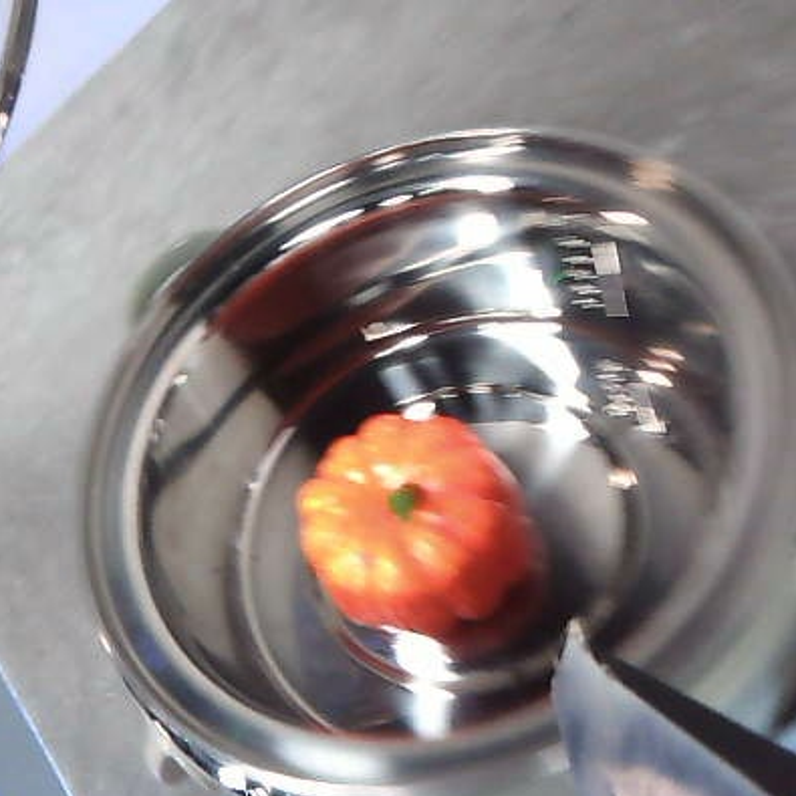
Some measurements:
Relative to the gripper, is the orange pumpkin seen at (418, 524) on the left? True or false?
False.

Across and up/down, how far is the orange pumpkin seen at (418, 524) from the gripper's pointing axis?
The alignment correction needed for the orange pumpkin seen at (418, 524) in the gripper frame is 5.0 centimeters to the right and 5.0 centimeters down.

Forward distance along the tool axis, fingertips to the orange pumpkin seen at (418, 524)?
For the fingertips to be even with the orange pumpkin seen at (418, 524), the arm must advance 16.0 centimeters.

